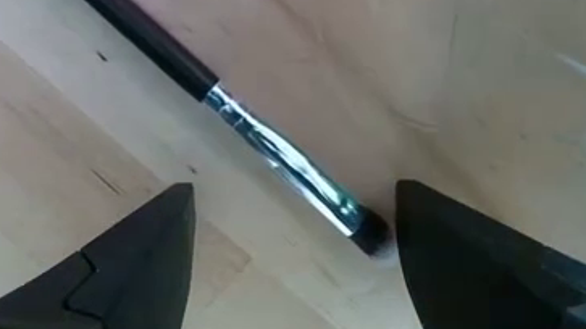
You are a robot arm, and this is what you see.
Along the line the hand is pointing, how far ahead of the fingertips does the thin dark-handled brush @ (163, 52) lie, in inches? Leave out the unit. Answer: 0.2
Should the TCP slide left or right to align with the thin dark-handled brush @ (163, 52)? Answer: left
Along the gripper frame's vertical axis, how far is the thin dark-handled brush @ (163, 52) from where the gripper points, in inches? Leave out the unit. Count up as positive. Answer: 1.3
